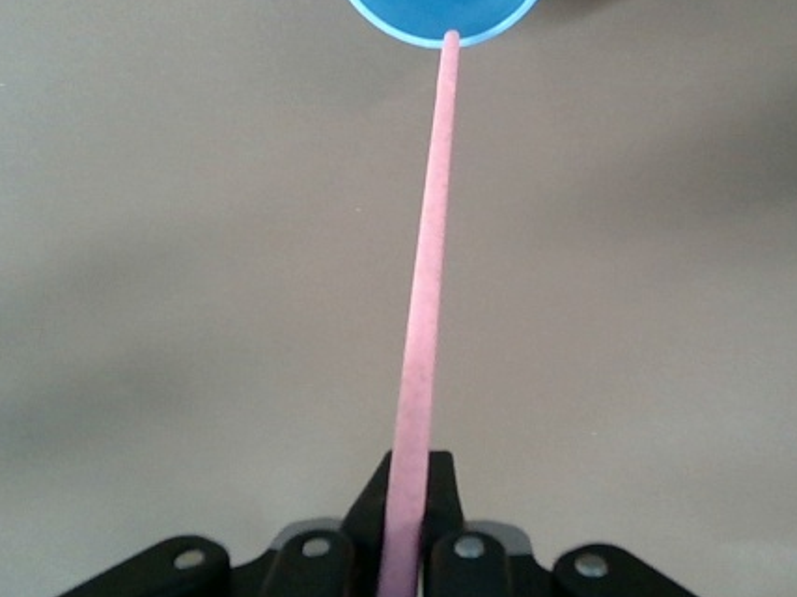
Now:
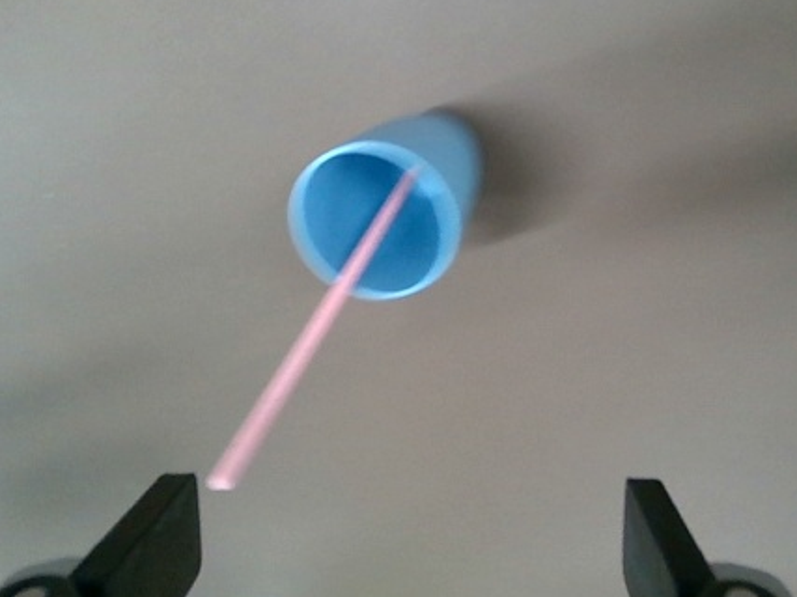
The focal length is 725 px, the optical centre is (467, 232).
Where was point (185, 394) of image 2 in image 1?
[183, 264]
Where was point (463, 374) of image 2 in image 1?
[532, 206]
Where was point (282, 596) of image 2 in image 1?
[312, 502]
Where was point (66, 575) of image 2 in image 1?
on the gripper
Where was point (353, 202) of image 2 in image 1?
out of view
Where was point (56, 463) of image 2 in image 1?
[34, 364]
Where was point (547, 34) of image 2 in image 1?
out of view
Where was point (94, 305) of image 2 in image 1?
[61, 156]
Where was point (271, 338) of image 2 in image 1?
[286, 180]
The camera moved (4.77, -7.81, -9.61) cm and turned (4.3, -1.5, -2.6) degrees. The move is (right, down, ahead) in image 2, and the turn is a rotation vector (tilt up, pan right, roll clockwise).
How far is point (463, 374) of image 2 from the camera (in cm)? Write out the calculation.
Match in image 1: (532, 206)
Lens distortion: small
Corrected for the turn = (532, 206) rotated by (-4.3, 1.5, 2.6) degrees = (551, 264)
Parallax in y = 264 − 374 = -110 px
Pixels from centre = 264 − 232 = 32 px
Depth = (focal length × move down − pixels from centre × move ahead) / parallax = (725 × (-7.81) − 32 × (-9.61)) / (-110) = (-5662.25 − (-307.52)) / (-110) = -5354.73 / (-110) = 48.7 cm
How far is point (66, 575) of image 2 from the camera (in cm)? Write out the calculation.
Match in image 1: it moves with the camera, so can't triangulate
Depth by eye ≈ 11.2 cm
